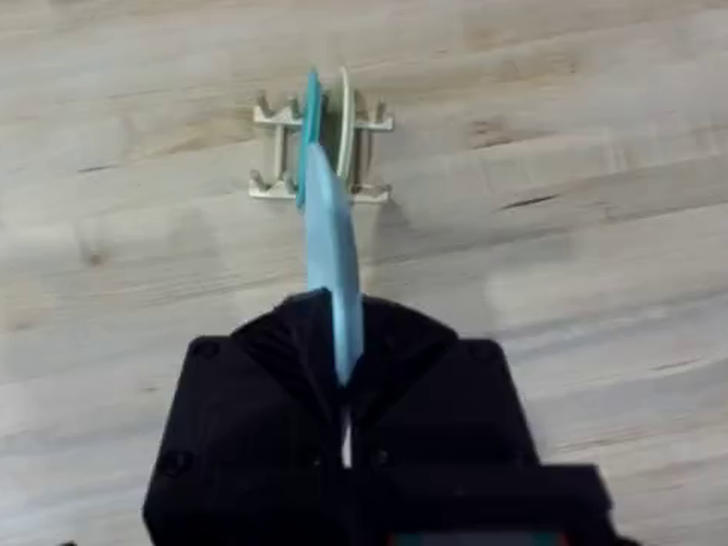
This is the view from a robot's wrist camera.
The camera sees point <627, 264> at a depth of 0.523 metres.
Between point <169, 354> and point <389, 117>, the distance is 0.299 metres.
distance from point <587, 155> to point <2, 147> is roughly 0.548 metres
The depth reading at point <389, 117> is 0.517 metres.
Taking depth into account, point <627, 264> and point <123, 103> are 0.492 metres apart.
